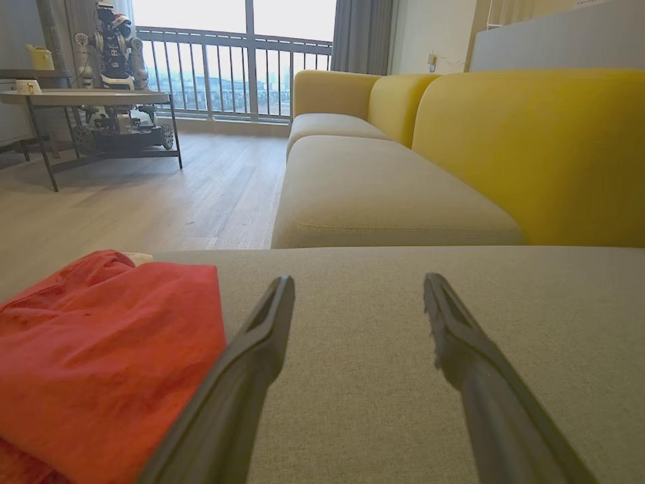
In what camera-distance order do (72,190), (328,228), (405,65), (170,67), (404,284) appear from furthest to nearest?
(170,67)
(405,65)
(72,190)
(328,228)
(404,284)

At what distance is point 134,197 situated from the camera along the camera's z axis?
5.232ft

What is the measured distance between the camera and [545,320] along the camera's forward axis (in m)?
0.324

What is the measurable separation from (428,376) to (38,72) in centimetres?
267.2

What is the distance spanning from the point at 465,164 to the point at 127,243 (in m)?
1.164

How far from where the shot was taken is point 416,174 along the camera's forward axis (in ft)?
3.102

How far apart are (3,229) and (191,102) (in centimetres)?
222.7

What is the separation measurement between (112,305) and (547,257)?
0.530 metres

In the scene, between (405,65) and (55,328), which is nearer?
(55,328)

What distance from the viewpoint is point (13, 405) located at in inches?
7.56

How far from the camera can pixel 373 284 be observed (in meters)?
0.386

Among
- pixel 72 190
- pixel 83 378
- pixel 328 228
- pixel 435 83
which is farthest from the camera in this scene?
pixel 72 190

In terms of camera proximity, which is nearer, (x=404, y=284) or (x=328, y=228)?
(x=404, y=284)

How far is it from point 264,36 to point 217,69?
1.687 ft

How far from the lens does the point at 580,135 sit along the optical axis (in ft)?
1.866

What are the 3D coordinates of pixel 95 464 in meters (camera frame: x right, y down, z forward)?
(-0.119, 0.117, 0.180)

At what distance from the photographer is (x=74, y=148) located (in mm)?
2192

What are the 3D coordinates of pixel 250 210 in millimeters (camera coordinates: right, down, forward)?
(-319, -142, 1509)

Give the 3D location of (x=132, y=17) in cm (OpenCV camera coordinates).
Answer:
(-161.1, -189.4, 279.5)

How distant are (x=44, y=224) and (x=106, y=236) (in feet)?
0.933

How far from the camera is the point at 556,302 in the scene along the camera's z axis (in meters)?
0.353

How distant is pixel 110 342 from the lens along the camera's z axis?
0.760 feet

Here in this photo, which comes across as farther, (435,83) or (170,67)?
(170,67)
